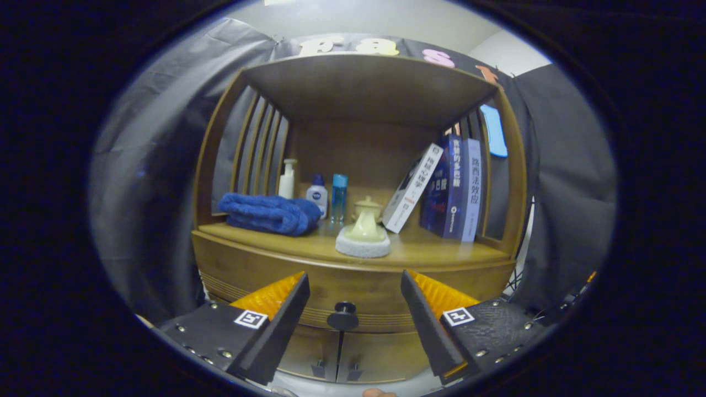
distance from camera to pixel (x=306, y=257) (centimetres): 21.5
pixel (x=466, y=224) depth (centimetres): 32.8
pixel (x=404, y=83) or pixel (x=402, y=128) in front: pixel (x=404, y=83)
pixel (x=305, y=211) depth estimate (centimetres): 30.4
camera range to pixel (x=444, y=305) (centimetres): 8.3
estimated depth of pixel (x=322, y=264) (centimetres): 20.1
